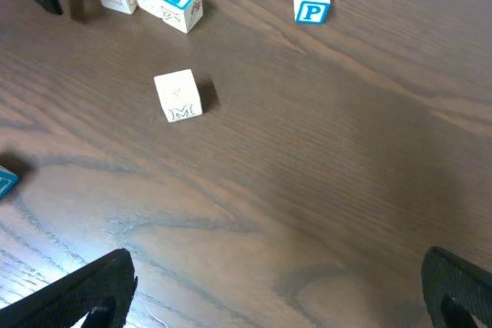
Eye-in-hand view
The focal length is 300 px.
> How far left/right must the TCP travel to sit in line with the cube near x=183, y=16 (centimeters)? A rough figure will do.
left 8 cm
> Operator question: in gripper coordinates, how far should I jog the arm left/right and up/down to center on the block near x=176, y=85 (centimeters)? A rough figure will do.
left 8 cm / up 3 cm
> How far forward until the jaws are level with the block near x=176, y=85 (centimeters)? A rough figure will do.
17 cm
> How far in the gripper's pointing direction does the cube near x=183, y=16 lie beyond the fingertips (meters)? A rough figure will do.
0.23 m
